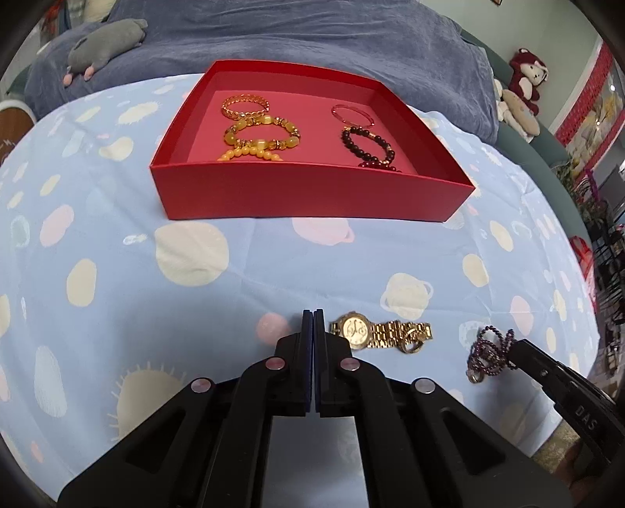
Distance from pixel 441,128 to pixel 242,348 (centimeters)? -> approx. 44.4 centimeters
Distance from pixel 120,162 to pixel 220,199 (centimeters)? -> approx. 13.9 centimeters
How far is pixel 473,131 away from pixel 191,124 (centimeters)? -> approx. 117.1 centimeters
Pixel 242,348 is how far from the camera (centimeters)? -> approx. 11.6 centimeters
